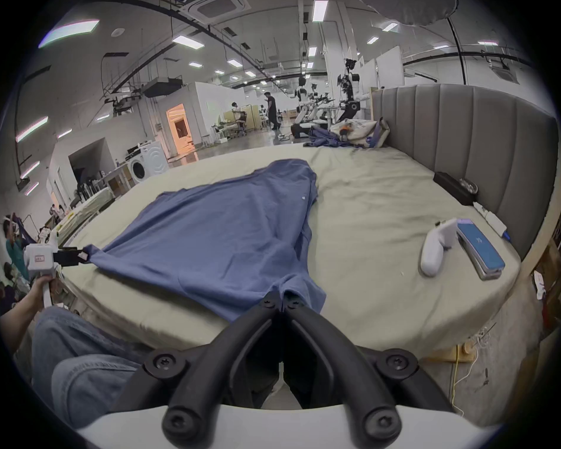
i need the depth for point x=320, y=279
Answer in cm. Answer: about 22.1 centimeters
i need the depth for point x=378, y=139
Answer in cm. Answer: about 70.8 centimeters
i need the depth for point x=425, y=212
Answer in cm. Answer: about 28.7 centimeters
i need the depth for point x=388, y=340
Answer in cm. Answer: about 13.4 centimeters
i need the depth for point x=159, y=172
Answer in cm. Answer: about 255.9 centimeters
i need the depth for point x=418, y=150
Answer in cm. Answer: about 51.2 centimeters
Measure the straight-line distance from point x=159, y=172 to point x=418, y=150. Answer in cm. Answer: about 359.1 centimeters
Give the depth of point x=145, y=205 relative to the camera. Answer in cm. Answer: about 57.4 centimeters
